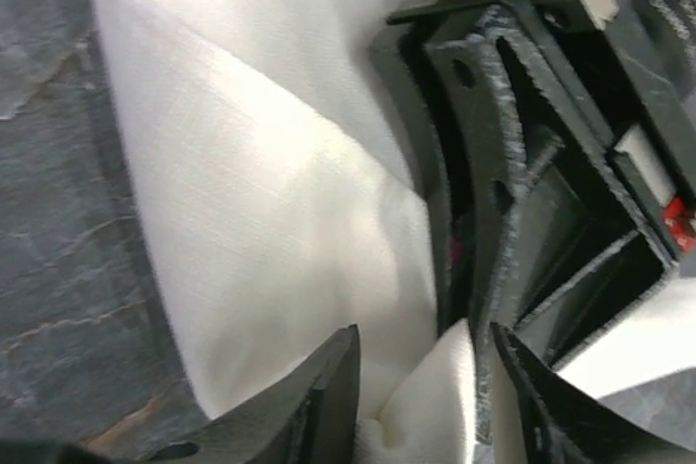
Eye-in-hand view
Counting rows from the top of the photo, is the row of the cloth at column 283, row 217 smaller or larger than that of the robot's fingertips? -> smaller
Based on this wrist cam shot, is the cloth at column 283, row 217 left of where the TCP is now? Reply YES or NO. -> YES
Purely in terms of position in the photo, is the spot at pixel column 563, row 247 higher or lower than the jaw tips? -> higher
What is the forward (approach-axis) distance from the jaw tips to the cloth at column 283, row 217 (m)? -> 0.038 m
